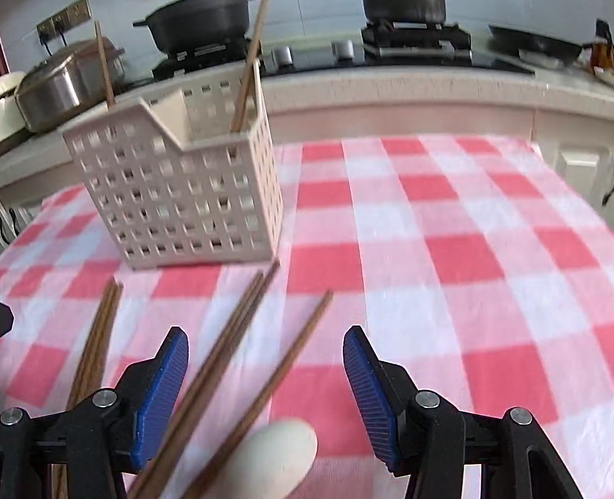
Q1. For this image, is the beige perforated basket at (176,199) less than 16 cm away from the camera?
A1. No.

Q2. From where this photo was taken, how far away is the point at (201,332)?
A2. About 21.7 cm.

Q3. Please give distance of the white spoon at (268,457) from the beige perforated basket at (176,199).
A3. About 18.3 cm.

Q4. From the camera, how far is the white spoon at (268,457)?
A4. About 13.7 cm.

Q5. i need the depth for the point at (477,394)
A5. About 15.7 cm.

Q6. Is it the point at (75,138) or the point at (311,53) that's farther from the camera?
A6. The point at (311,53).

Q7. How far does the point at (436,69) lie from the point of view of this shot?
A7. About 42.9 cm.

Q8. Which is further into the scene, the point at (120,17) or the point at (371,337)?
A8. The point at (120,17).

